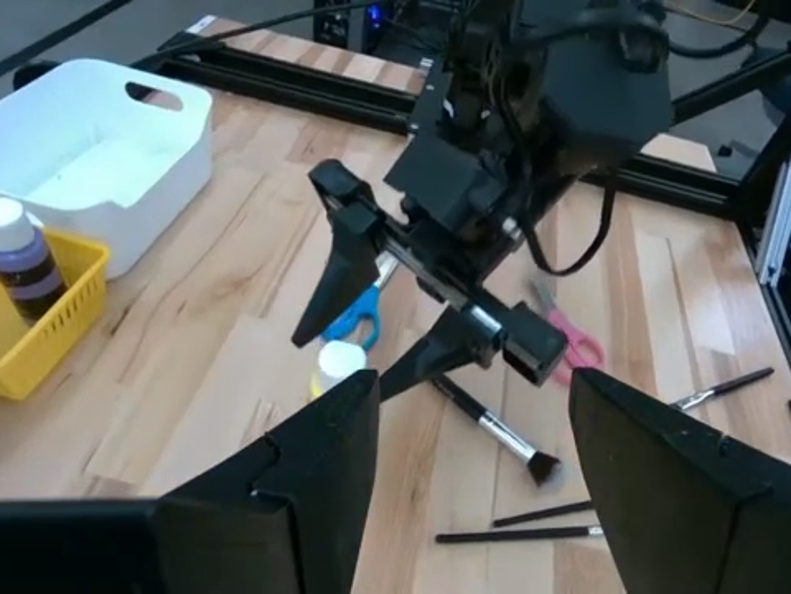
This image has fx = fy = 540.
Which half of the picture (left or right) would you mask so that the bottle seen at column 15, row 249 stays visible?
right

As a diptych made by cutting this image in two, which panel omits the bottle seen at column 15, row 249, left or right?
right

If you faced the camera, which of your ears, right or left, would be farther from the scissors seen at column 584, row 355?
right

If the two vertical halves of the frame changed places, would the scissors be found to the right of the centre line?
no

